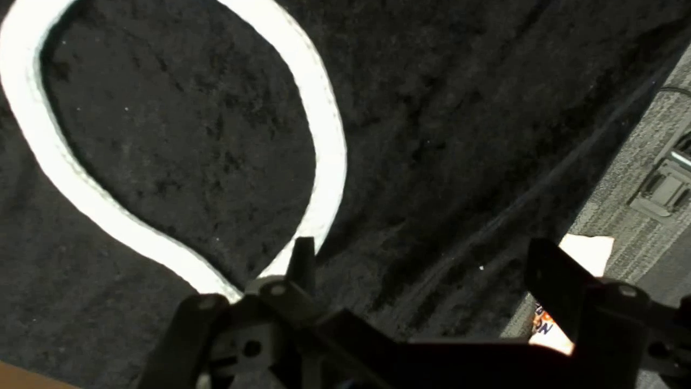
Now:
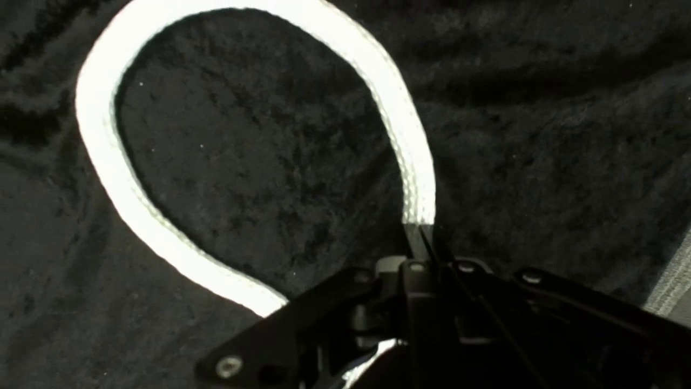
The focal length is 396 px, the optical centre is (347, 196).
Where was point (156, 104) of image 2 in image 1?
[79, 62]
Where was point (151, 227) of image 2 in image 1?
[75, 186]
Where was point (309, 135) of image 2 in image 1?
[231, 105]
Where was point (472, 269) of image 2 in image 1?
on the gripper
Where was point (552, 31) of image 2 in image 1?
[469, 22]
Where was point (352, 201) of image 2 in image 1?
[272, 174]
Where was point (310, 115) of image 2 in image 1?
[232, 86]
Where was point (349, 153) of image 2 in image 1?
[271, 127]
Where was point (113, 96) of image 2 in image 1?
[38, 51]
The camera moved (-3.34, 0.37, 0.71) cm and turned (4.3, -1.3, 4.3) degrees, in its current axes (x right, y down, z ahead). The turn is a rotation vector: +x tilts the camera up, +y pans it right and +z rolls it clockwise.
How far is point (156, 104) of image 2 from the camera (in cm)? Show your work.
Same point in image 1: (79, 62)
Lens distortion: small
Without the rotation = (79, 62) rotated by (-4.3, 1.3, -4.3) degrees = (89, 115)
Shift in x = 89 - 156 = -67 px
Pixels from centre = 89 - 347 = -258 px
Depth = (focal length * move right - pixels from centre * move ahead) / shift = (396 * (-3.34) - (-258) * 0.71) / (-67) = (-1322.64 - (-183.18)) / (-67) = -1139.46 / (-67) = 17.0 cm
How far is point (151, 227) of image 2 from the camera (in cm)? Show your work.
Same point in image 1: (75, 186)
Lens distortion: small
Without the rotation = (75, 186) rotated by (-4.3, 1.3, -4.3) degrees = (88, 235)
Shift in x = 88 - 151 = -63 px
Pixels from centre = 88 - 347 = -259 px
Depth = (focal length * move right - pixels from centre * move ahead) / shift = (396 * (-3.34) - (-259) * 0.71) / (-63) = (-1322.64 - (-183.89)) / (-63) = -1138.75 / (-63) = 18.1 cm
